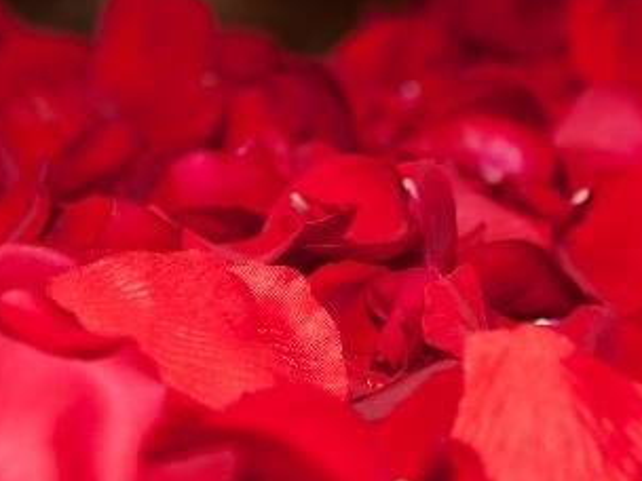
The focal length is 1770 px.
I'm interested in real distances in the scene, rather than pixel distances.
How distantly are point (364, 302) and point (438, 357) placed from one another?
3cm

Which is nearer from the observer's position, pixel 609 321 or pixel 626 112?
pixel 609 321

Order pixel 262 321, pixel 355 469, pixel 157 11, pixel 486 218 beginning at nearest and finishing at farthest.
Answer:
pixel 355 469, pixel 262 321, pixel 486 218, pixel 157 11

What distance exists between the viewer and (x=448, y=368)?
41 cm

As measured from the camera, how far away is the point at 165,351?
404 millimetres

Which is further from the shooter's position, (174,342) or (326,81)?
(326,81)

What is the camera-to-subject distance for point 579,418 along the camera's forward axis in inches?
15.4

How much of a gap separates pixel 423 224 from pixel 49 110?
0.54 feet

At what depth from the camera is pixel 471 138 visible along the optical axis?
56cm

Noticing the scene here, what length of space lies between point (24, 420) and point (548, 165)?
242mm

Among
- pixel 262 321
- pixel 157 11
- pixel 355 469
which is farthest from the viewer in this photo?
pixel 157 11

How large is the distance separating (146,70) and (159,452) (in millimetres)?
271

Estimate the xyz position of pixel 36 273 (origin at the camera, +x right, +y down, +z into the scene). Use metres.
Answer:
(-0.07, 0.01, 0.44)

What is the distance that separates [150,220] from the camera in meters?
0.47

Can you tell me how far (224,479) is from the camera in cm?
36

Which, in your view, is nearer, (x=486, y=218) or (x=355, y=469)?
(x=355, y=469)

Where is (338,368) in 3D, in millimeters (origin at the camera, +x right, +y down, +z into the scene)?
(4, 30, 420)

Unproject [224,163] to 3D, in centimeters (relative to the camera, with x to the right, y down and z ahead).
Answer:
(-3, -2, 51)

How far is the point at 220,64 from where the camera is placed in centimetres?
62

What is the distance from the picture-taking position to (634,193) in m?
0.51

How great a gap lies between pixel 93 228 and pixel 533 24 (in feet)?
1.13

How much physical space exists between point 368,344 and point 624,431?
0.08m

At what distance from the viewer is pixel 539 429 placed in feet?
1.27
